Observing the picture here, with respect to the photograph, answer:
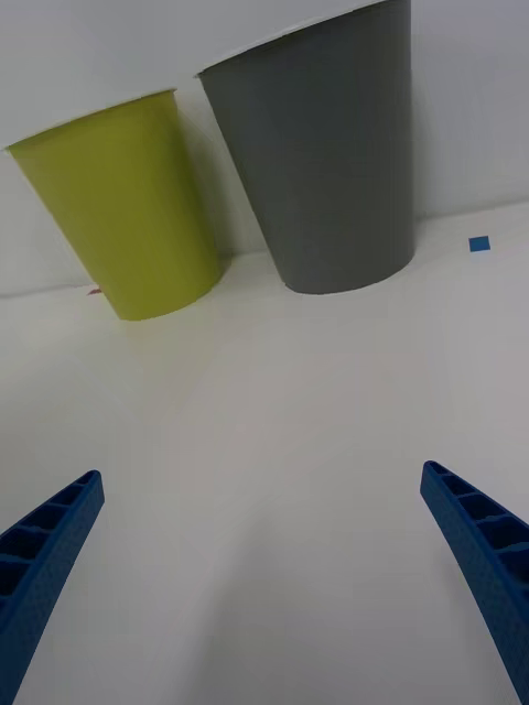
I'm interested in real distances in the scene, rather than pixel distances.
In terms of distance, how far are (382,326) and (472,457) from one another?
0.536 feet

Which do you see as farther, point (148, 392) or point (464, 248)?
point (464, 248)

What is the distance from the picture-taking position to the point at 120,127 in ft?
1.41

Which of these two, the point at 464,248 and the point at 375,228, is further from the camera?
the point at 464,248

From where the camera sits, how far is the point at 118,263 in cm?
51.3

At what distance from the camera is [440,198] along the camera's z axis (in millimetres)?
549

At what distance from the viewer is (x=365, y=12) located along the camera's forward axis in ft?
1.06

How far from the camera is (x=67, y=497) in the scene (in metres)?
0.14

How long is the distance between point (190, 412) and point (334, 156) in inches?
10.10

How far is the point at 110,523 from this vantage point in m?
0.28

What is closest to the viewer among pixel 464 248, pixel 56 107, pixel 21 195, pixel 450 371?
pixel 450 371

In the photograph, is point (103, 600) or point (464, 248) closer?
point (103, 600)

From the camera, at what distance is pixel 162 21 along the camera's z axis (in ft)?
1.63

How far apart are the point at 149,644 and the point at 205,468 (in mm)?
111

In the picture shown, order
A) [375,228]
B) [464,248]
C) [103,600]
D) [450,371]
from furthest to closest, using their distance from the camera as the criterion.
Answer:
[464,248] > [375,228] > [450,371] > [103,600]

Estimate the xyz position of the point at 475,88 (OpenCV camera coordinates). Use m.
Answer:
(0.234, -0.292, 0.471)

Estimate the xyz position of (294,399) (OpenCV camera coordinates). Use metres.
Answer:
(0.025, 0.035, 0.335)

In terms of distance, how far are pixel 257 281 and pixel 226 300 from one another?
5.2 cm

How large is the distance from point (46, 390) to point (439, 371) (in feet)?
1.30

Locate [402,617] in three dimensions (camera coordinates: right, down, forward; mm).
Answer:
(61, 115, 187)

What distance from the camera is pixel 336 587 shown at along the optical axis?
0.674 feet

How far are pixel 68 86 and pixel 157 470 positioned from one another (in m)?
0.54

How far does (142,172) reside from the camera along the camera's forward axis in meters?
0.46
